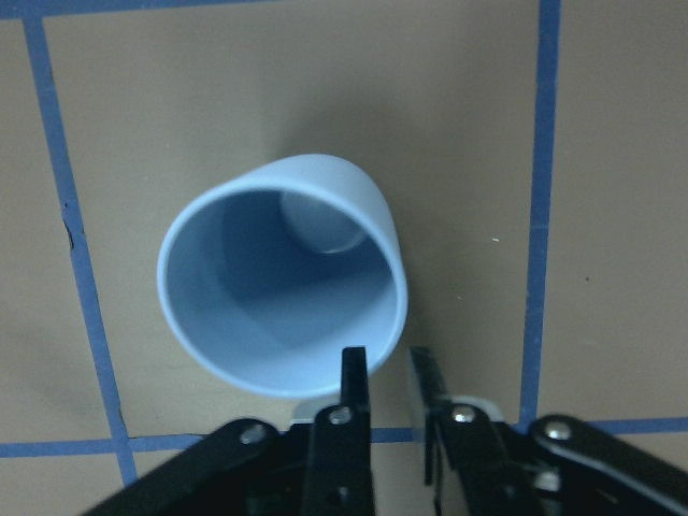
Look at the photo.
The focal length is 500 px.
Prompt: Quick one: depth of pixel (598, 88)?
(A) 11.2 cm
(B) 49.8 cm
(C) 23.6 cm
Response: C

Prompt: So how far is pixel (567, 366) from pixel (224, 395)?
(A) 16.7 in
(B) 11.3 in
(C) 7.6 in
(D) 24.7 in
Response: C

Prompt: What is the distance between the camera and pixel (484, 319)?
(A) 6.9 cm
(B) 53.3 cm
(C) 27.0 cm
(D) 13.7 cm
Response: C

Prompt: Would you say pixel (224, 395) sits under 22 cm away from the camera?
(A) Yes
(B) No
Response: B

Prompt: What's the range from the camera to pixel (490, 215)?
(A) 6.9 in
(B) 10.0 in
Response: B

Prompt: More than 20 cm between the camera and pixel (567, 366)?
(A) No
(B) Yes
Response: B

